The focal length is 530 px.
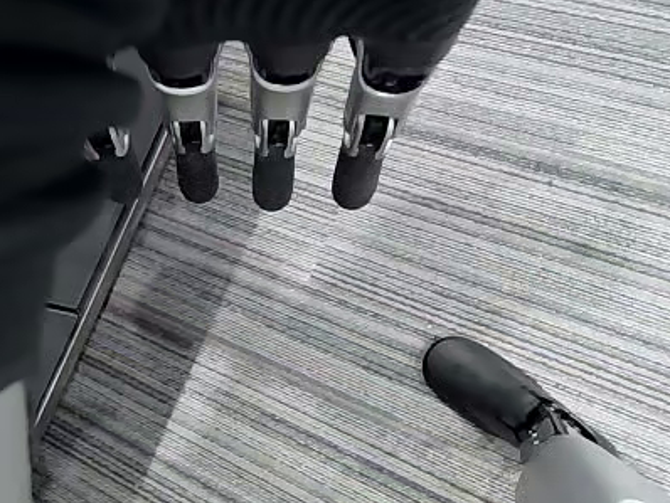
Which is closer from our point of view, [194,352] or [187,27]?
[187,27]

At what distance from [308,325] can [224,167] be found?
225 mm

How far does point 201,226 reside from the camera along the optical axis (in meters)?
0.640

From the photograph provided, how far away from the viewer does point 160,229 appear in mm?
646

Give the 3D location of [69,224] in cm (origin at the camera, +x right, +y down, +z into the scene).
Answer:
(-3.5, -0.4, 6.6)

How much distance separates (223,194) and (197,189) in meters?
0.476

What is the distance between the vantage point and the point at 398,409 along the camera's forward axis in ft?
1.824

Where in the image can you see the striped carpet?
(529, 229)

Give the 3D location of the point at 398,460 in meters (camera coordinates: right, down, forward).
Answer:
(0.064, 0.213, 0.542)

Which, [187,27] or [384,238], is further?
[384,238]

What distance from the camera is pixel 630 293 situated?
1.875 feet

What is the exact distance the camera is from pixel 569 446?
0.326 metres

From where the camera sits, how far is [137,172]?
0.228 meters

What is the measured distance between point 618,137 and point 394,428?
367mm

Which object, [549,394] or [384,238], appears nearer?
[549,394]

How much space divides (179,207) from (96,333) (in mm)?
189

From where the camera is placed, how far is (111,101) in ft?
0.217

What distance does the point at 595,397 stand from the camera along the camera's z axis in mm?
546
